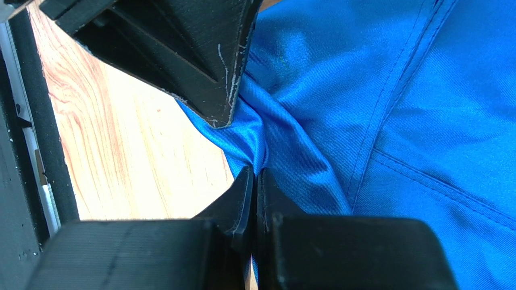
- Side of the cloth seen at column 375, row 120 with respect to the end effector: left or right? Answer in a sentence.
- From the hand's current position, the cloth seen at column 375, row 120 is to the right.
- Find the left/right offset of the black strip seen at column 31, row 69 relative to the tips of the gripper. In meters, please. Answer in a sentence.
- Laterally, the black strip seen at column 31, row 69 lies away from the gripper tips by 0.18 m to the left.
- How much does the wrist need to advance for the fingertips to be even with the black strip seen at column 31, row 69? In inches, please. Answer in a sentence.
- Moving straight along its axis, the tool tip reaches the level of the black strip seen at column 31, row 69 after 4 in.
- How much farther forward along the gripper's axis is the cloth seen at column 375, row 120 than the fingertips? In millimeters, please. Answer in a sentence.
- Along where the gripper points, the separation between its tips and the cloth seen at column 375, row 120 is 23 mm.
